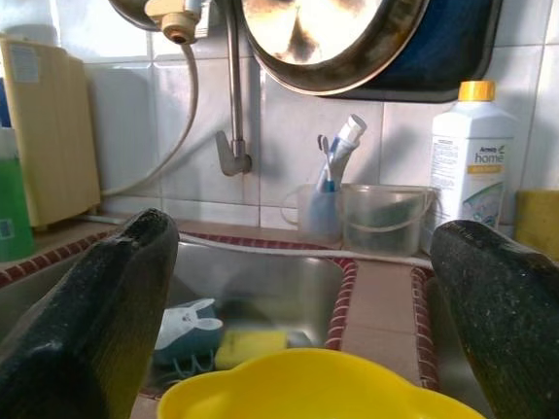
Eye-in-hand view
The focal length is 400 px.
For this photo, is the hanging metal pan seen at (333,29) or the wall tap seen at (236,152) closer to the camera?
hanging metal pan
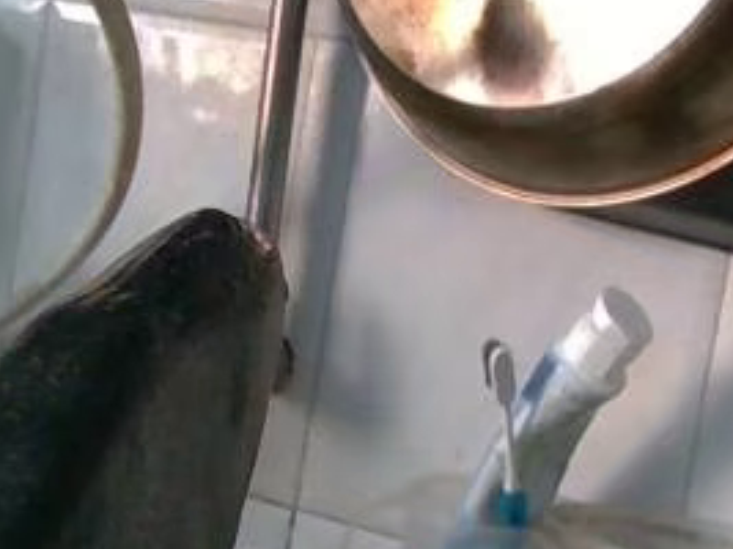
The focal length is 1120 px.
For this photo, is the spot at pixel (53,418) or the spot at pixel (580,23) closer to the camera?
spot at pixel (53,418)
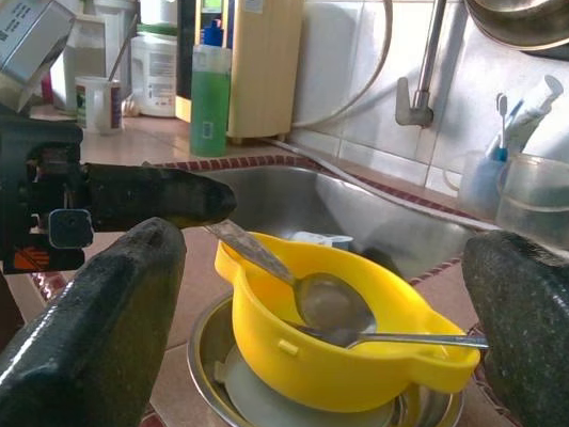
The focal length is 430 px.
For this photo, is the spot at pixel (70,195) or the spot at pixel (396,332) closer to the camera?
spot at pixel (70,195)
